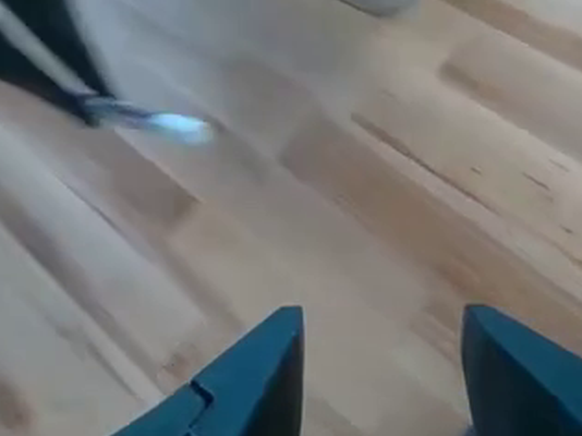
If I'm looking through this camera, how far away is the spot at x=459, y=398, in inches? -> 10.6 in
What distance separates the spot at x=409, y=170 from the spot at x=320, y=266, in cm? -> 6.9 cm
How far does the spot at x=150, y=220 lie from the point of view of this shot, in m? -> 0.351 m
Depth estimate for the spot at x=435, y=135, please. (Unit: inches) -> 12.5 in
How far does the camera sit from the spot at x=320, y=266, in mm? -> 310 mm
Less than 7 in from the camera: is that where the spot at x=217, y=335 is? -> nope
